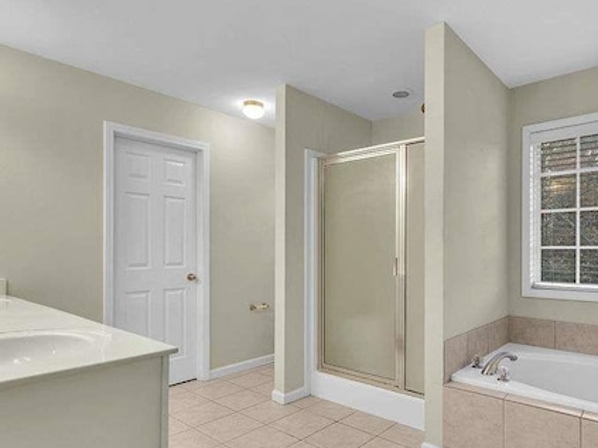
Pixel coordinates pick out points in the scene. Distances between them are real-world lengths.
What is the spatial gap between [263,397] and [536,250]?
236 cm

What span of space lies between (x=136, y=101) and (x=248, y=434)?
8.38 ft

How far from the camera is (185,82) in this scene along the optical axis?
3183mm

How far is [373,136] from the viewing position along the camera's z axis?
386cm

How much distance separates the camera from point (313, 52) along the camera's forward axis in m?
2.62

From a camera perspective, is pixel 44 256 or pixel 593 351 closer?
pixel 593 351

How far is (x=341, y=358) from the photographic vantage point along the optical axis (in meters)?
2.98

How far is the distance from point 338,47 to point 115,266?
2.26m

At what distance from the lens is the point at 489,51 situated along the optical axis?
2.40 m

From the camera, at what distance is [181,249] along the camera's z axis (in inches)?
140

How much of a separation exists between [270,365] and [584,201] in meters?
3.08

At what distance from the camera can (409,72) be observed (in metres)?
2.78

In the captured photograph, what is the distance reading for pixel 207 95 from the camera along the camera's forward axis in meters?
3.40

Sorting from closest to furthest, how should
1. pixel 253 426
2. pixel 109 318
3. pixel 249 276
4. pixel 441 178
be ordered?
1. pixel 441 178
2. pixel 253 426
3. pixel 109 318
4. pixel 249 276

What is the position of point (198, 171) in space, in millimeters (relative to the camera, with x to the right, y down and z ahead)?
(-842, -442, 3629)

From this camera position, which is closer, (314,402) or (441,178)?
(441,178)

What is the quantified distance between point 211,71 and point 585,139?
104 inches

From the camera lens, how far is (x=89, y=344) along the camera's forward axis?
1.39m

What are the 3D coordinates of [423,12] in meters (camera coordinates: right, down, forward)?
(0.66, -1.11, 2.08)

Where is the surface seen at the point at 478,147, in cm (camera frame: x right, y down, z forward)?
(115, -49, 242)

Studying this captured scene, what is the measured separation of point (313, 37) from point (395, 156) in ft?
2.95

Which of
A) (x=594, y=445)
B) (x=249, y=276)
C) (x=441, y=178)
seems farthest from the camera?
(x=249, y=276)
